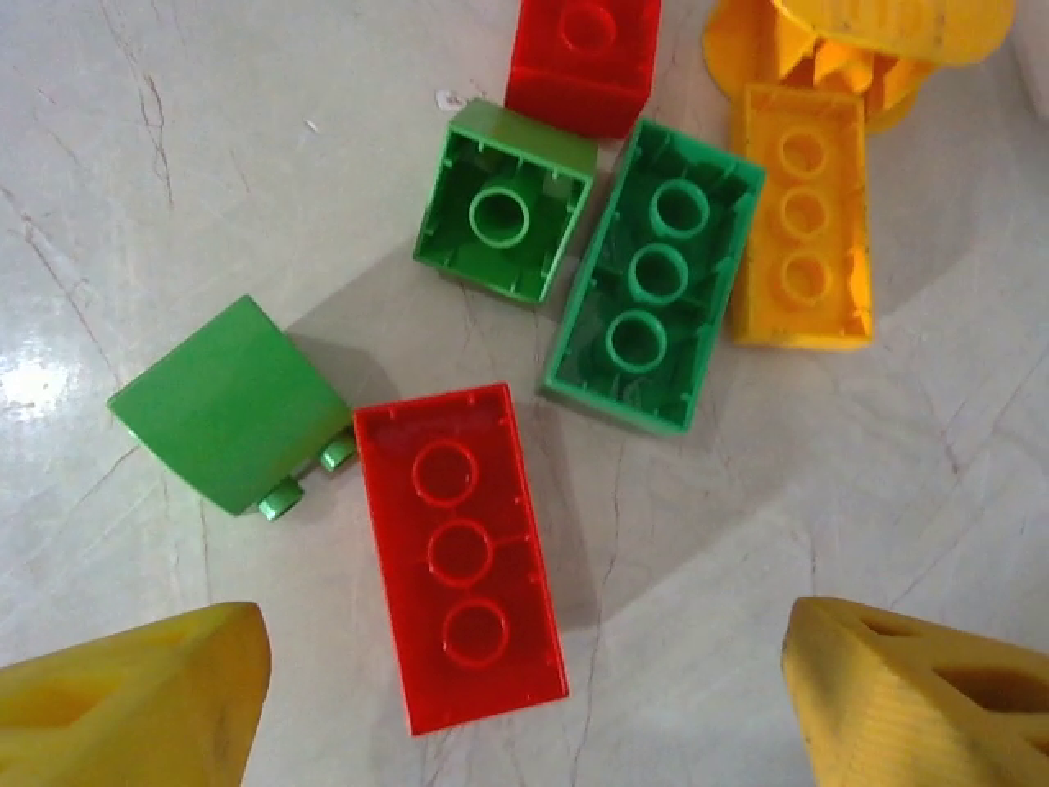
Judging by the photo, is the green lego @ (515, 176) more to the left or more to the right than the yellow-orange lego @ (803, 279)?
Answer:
left
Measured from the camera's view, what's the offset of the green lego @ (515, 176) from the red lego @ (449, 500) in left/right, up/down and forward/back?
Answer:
1.3 centimeters right, then 6.8 centimeters up, then 1.1 centimeters forward
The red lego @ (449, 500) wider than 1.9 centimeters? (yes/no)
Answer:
yes
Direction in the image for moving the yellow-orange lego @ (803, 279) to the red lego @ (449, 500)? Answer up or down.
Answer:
down
